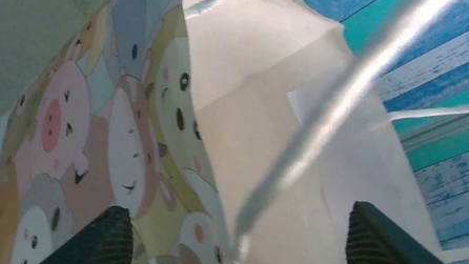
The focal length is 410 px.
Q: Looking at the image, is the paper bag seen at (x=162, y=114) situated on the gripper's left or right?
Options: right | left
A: left
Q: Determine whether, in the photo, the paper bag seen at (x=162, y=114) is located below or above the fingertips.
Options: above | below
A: above
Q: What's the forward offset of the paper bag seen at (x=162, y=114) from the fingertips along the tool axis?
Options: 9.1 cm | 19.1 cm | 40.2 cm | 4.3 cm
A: 4.3 cm
